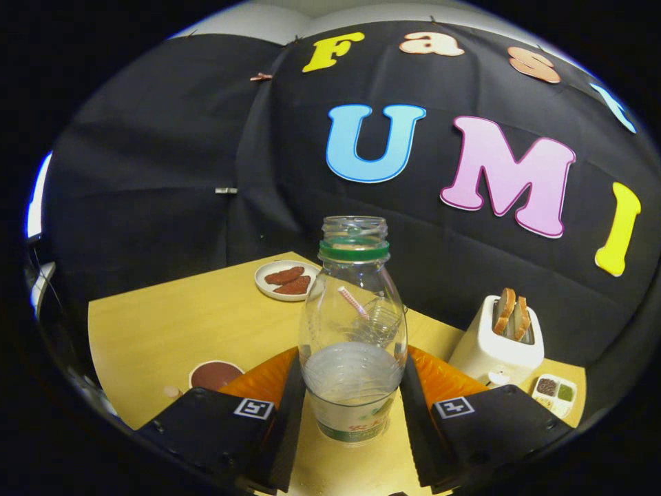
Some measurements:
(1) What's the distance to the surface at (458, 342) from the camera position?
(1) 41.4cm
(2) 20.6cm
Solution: (1) 41.4cm
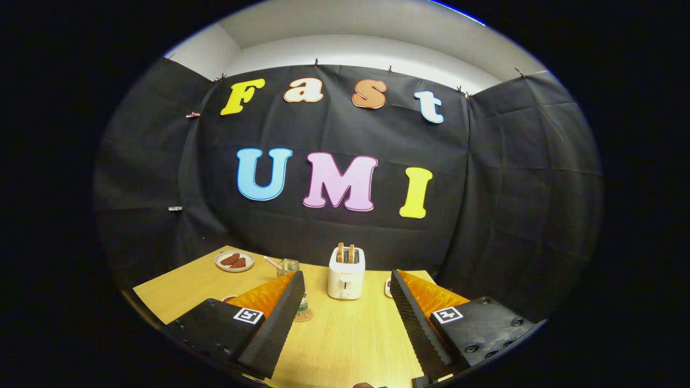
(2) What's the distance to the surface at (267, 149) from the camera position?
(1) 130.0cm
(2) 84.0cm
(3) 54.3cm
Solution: (2) 84.0cm
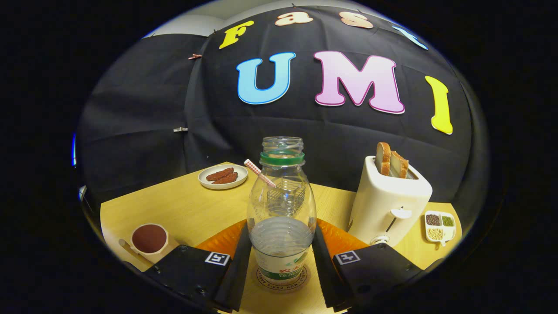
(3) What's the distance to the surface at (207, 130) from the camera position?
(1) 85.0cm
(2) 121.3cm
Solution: (1) 85.0cm
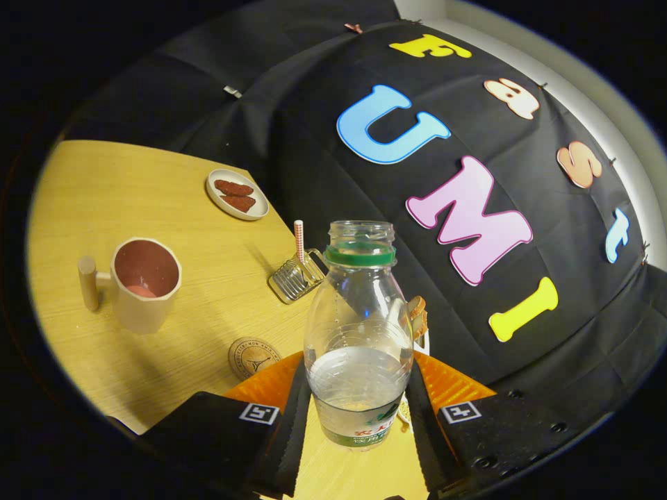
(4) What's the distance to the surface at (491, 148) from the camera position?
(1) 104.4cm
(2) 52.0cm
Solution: (2) 52.0cm
